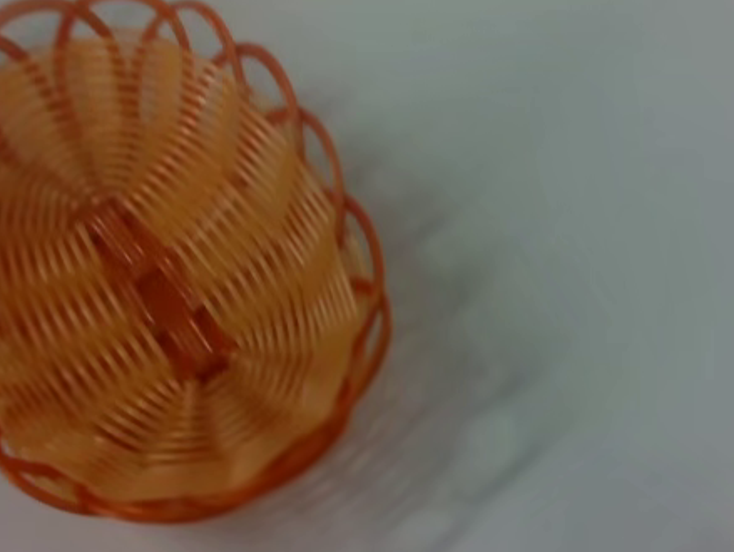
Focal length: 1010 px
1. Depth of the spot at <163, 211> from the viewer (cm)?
It's about 32.3 cm away.
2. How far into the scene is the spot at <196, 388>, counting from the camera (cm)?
The depth is 28.9 cm.
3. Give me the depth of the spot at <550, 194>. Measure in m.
About 0.318 m from the camera.
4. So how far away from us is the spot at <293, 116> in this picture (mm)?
The spot at <293, 116> sits about 291 mm away.
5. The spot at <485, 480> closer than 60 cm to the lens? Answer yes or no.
yes
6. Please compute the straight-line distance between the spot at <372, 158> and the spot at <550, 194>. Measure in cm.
About 6.0 cm.
